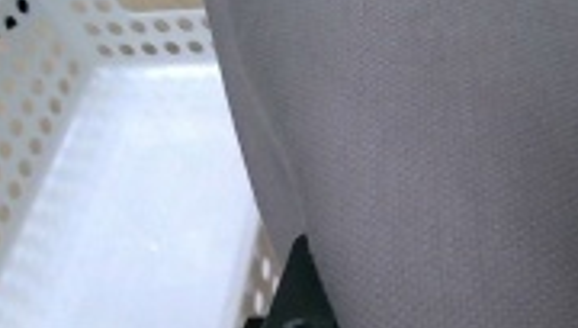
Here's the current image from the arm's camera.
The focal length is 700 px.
Input: Give me the range from the camera to the spot at (367, 294). A rough figure will do. Don't use digits.
Output: eight centimetres
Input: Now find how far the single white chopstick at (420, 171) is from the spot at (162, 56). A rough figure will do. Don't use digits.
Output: single white chopstick not visible
